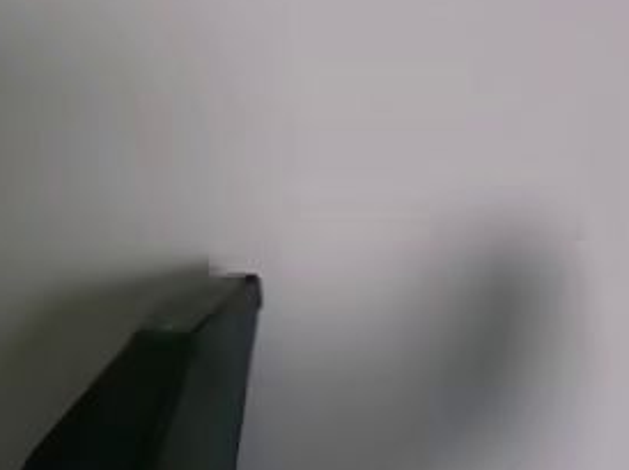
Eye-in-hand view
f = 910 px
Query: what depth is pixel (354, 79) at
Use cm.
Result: 15.9 centimetres
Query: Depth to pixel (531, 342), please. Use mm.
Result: 170 millimetres
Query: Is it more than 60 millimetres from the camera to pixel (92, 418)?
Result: yes
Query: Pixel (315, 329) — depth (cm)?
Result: 15.1 centimetres
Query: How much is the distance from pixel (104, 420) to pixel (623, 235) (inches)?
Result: 5.0 inches
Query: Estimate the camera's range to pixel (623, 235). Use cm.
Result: 18.1 centimetres
